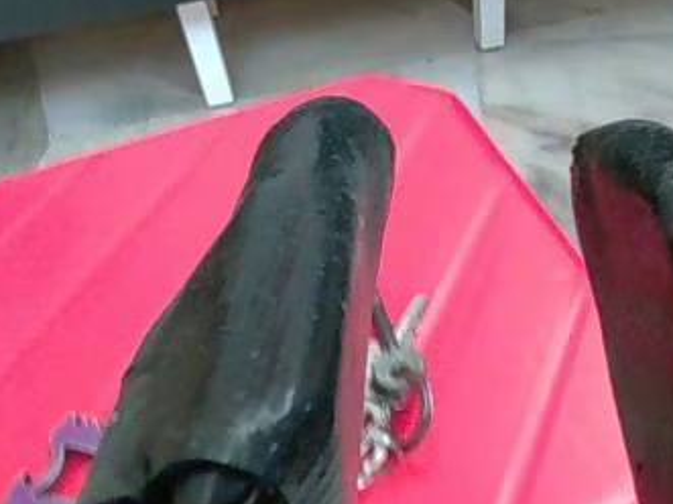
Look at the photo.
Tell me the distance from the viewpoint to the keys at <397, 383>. Approx. 29.1 cm.
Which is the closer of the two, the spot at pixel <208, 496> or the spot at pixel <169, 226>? The spot at pixel <208, 496>.
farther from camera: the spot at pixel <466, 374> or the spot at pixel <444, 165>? The spot at pixel <444, 165>.
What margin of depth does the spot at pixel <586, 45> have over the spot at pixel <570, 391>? Approx. 86.9 cm.
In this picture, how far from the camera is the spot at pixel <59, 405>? Approx. 31.3 cm.
